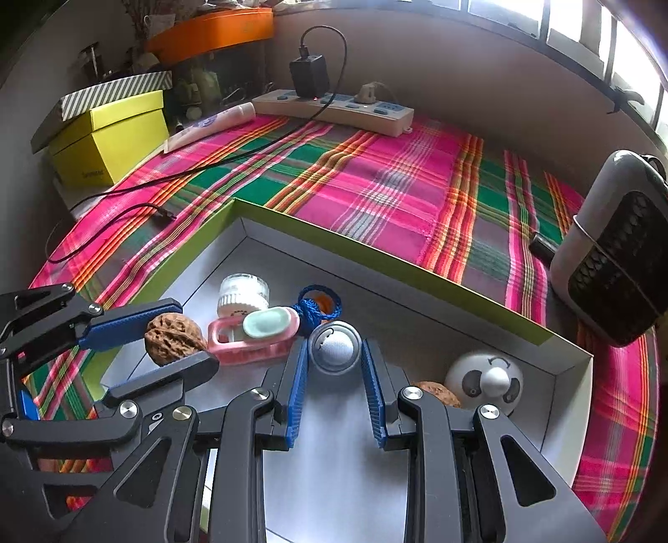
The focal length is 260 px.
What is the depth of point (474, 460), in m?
0.055
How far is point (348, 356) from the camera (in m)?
0.108
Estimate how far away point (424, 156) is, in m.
0.255
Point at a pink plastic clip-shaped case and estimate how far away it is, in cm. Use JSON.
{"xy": [249, 342], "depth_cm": 11.2}
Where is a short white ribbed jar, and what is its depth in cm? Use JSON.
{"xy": [244, 294], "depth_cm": 11.9}
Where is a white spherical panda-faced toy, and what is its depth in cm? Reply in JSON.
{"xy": [484, 382], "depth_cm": 9.6}
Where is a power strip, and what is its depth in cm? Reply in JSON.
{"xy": [334, 109], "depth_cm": 29.2}
